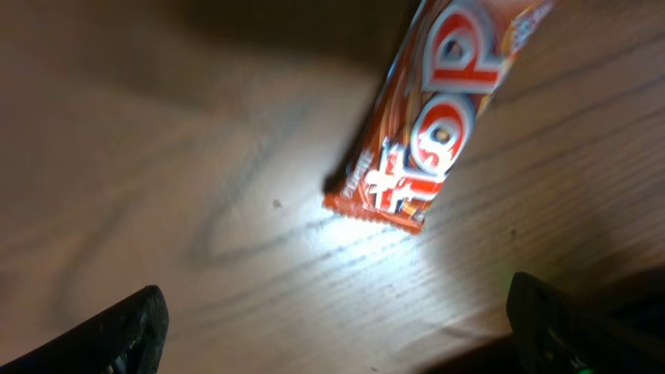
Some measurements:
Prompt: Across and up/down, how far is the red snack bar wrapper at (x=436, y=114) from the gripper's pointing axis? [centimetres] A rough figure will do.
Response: 4 cm to the right / 4 cm up

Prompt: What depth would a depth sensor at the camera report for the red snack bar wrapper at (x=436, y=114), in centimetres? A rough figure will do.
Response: about 14 cm

